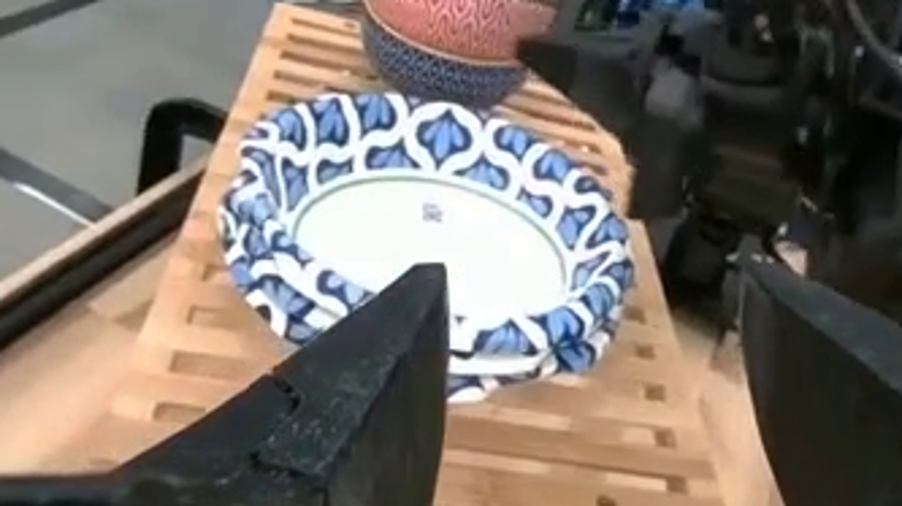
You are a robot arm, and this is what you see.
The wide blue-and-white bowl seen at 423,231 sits 344 mm from the gripper's fingertips.
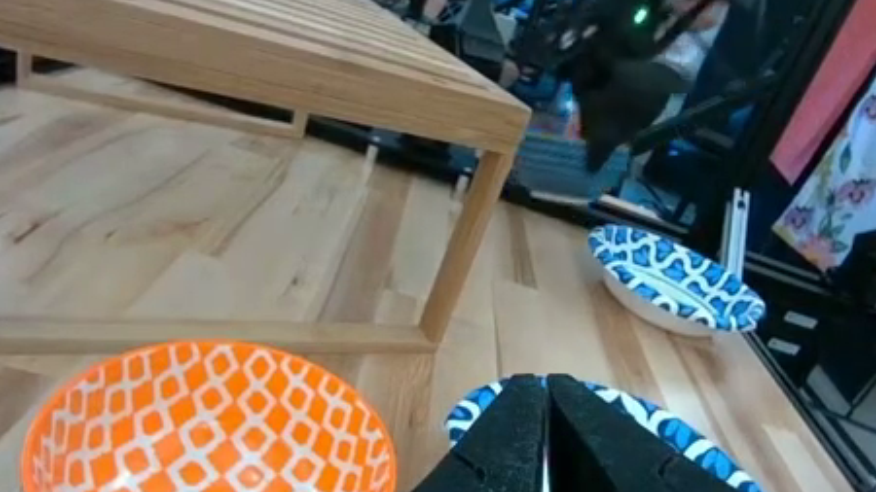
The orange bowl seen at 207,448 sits 199 mm from the gripper's fingertips.
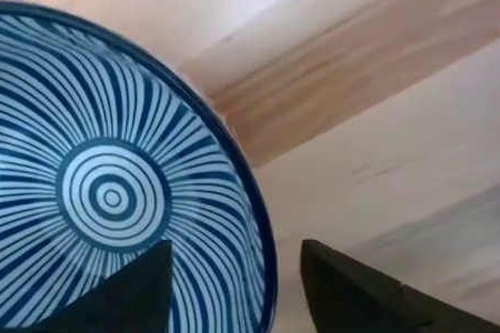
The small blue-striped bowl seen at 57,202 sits 83 mm from the gripper's fingertips.
